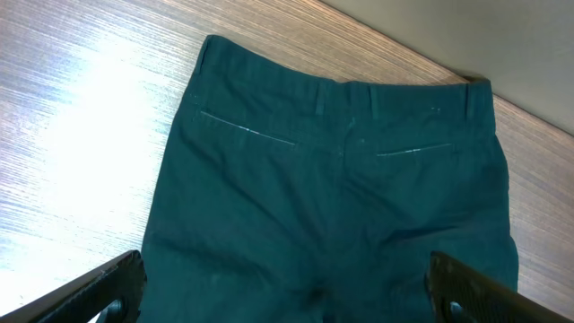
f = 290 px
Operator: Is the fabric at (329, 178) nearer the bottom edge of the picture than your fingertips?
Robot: No.
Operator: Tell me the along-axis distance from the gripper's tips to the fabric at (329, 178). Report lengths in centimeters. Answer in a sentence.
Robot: The forward distance from the fingertips along the approach axis to the fabric at (329, 178) is 27.8cm.
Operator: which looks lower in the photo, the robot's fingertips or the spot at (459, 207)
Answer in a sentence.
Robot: In the photo, the robot's fingertips appear lower than the spot at (459, 207).
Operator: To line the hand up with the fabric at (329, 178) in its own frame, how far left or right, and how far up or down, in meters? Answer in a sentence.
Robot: Aligning the claw with the fabric at (329, 178) in the end effector's frame takes 0.057m right and 0.124m down.
